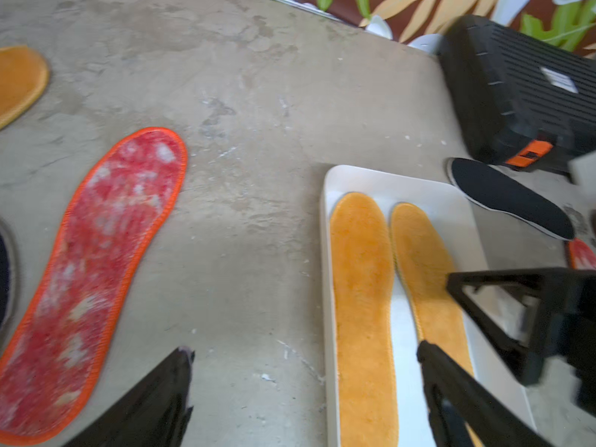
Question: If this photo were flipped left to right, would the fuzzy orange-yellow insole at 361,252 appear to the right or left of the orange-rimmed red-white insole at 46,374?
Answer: left

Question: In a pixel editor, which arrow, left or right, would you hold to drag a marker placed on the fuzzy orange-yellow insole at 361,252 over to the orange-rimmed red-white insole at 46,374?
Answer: left

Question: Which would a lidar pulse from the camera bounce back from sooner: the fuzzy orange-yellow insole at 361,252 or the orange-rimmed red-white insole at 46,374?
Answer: the orange-rimmed red-white insole

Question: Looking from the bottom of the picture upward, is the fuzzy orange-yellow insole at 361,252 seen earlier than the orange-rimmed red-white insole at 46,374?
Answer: no

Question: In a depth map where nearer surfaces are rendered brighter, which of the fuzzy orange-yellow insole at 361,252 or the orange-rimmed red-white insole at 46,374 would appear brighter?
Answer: the orange-rimmed red-white insole

